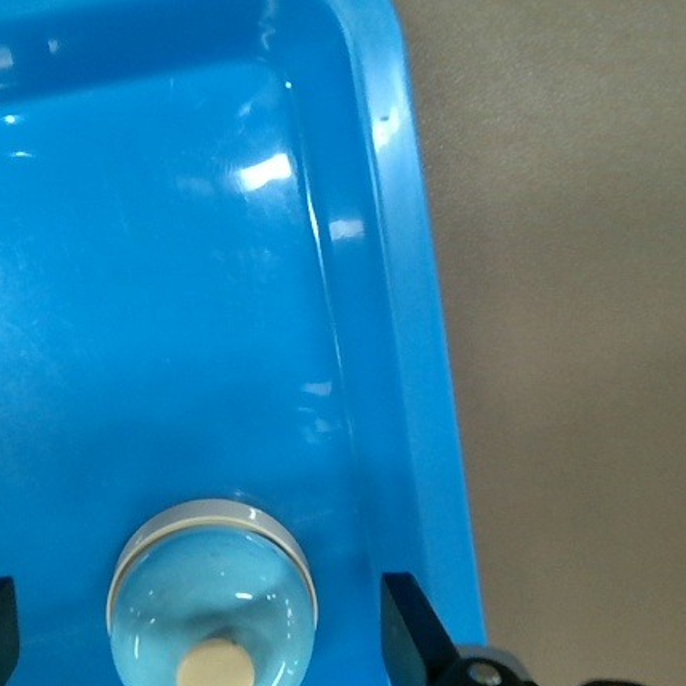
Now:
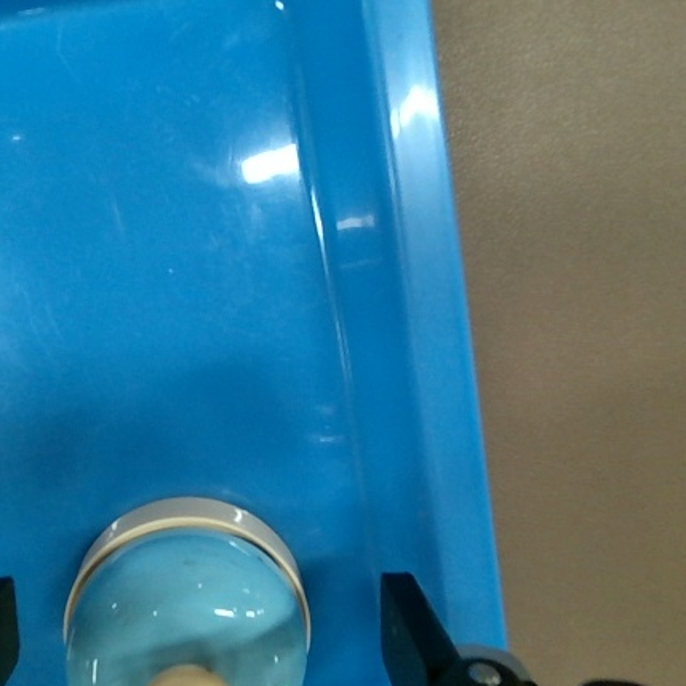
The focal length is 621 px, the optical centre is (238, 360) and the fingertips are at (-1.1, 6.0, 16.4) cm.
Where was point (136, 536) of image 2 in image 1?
[168, 533]
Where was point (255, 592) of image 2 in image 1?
[269, 579]
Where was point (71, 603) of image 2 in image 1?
[113, 591]
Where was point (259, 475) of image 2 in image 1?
[268, 475]
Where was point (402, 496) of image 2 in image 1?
[391, 491]
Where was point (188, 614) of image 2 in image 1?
[215, 597]
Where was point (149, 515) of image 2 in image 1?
[178, 514]
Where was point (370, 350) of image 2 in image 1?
[362, 357]
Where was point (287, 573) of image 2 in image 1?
[295, 562]
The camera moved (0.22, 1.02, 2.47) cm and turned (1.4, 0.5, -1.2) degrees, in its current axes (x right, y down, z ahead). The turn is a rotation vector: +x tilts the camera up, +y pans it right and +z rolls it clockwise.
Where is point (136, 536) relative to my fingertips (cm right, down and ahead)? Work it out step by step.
Same point in image 1: (168, 533)
Lens distortion: small
Corrected for the turn = (168, 533) rotated by (-1.4, -0.5, 1.2) degrees = (158, 548)
Parallax in x = 158 - 136 = 22 px
Pixels from centre = 158 - 238 = -80 px
Depth = (focal length * move right - pixels from centre * move ahead) / parallax = (621 * 0.22 - (-80) * 2.47) / 22 = (136.62 - (-197.6)) / 22 = 334.22 / 22 = 15.2 cm
Right of the camera = (x - centre x) * depth / focal length = (136 - 238) * 15.2 / 621 = -2.5 cm
Down from the camera = (y - centre y) * depth / focal length = (536 - 360) * 15.2 / 621 = 4.3 cm
Offset = (right, down, depth) - fingertips = (-2.5, 4.3, 15.2) - (-1.1, 6.0, 16.4) = (-1.4, -1.7, -1.2) cm
Between the fingers? maybe
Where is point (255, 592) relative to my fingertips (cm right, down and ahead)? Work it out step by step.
Same point in image 1: (269, 579)
Lens distortion: small
Corrected for the turn = (269, 579) rotated by (-1.4, -0.5, 1.2) degrees = (259, 597)
Parallax in y = 597 - 592 = 5 px, too small to triangulate
Depth ≈ 14.4 cm
Right of the camera = (x - centre x) * depth / focal length = (255 - 238) * 14.4 / 621 = 0.4 cm
Down from the camera = (y - centre y) * depth / focal length = (592 - 360) * 14.4 / 621 = 5.4 cm
Offset = (right, down, depth) - fingertips = (0.4, 5.4, 14.4) - (-1.1, 6.0, 16.4) = (1.5, -0.6, -2.0) cm
Between the fingers? yes
